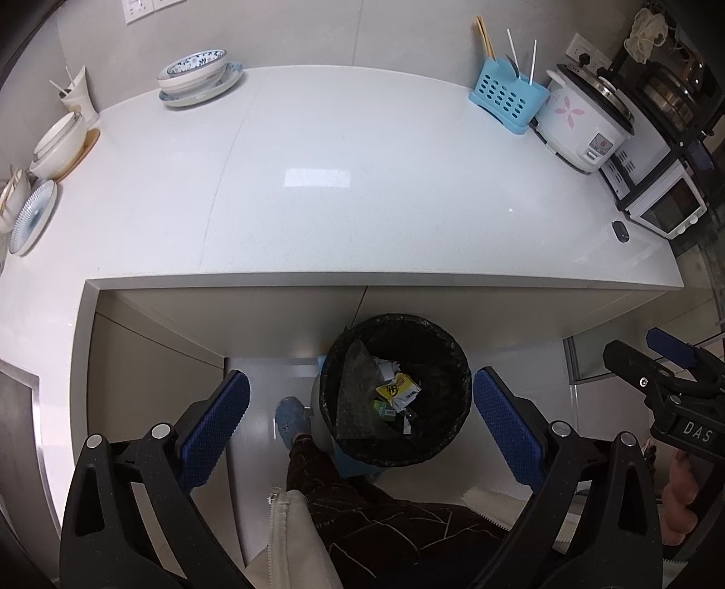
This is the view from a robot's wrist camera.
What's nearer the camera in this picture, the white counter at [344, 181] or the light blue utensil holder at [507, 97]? The white counter.
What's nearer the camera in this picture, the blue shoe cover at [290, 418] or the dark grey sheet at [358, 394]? The dark grey sheet.
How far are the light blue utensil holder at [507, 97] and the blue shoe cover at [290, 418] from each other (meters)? 1.191 m.
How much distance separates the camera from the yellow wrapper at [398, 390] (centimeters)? 64.4 cm.
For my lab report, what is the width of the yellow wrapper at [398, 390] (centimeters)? 8.2 cm.
